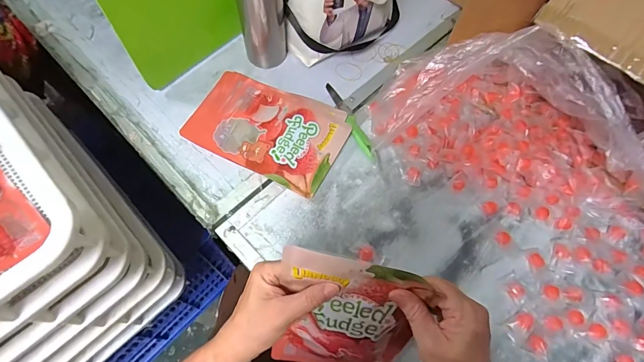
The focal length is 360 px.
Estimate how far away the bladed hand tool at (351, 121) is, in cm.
65.2
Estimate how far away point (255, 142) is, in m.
0.626
